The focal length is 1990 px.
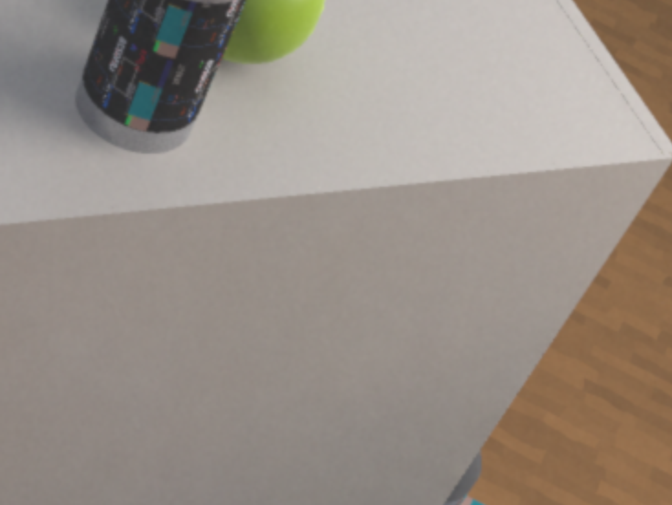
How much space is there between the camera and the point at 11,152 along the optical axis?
0.968 metres

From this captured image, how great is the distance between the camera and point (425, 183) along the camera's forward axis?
3.485 ft

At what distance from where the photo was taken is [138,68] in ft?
3.155

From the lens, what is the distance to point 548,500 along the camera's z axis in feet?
9.504

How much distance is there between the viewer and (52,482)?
113.7 centimetres

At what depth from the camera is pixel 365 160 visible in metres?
1.056

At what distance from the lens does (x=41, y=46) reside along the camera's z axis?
102.8cm

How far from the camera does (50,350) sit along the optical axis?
1.032 metres

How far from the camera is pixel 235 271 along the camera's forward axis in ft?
3.443
